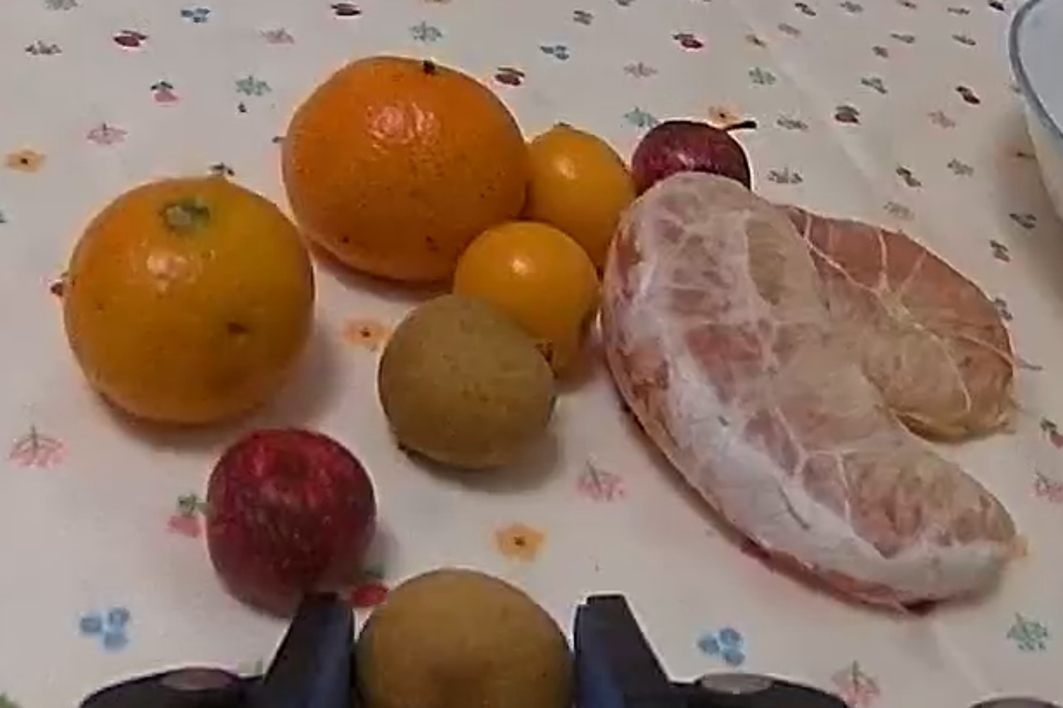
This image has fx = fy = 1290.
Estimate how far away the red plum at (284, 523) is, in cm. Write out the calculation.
Actual size ≈ 2.3 cm
Endpoints: (204, 523), (375, 523)
Size in pixels = 375 − 204 = 171 px
Distance from the camera = focal length × actual size / size in pixels = 1290 × 2.3 / 171 = 17.4 cm
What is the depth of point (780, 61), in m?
0.337
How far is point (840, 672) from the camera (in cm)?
18.5
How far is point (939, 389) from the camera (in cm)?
22.8
